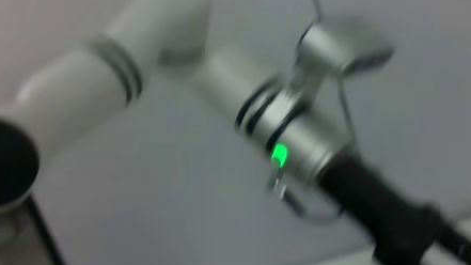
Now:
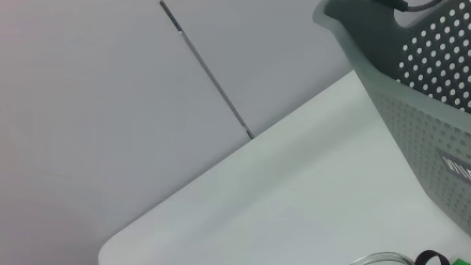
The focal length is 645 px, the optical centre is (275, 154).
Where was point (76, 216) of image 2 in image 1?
[192, 262]
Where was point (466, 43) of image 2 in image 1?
out of view
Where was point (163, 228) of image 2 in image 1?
out of view
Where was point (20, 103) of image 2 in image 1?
[183, 142]
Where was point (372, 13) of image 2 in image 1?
out of view
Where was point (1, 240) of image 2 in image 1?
[117, 263]
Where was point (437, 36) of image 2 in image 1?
out of view
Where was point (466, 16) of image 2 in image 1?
out of view
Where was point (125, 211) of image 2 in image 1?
out of view
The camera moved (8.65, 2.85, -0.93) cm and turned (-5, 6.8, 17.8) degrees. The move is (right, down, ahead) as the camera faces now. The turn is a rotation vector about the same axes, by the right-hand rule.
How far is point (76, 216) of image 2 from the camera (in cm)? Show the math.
Same point in image 1: (192, 262)
Lens distortion: small
With the camera's turn undone = (192, 262) rotated by (5, -6.8, -17.8) degrees = (144, 239)
Shift in x = 144 − 76 = 68 px
Pixels from centre = 144 − 275 = -131 px
Depth = (focal length × move right − pixels from centre × move ahead) ÷ shift = (645 × 8.65 − (-131) × (-0.93)) ÷ 68 = (5579.25 − 121.83) ÷ 68 = 5457.42 ÷ 68 = 80.3 cm
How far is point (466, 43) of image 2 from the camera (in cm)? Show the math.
Same point in image 1: out of view, so can't triangulate
Depth ≈ 55.5 cm
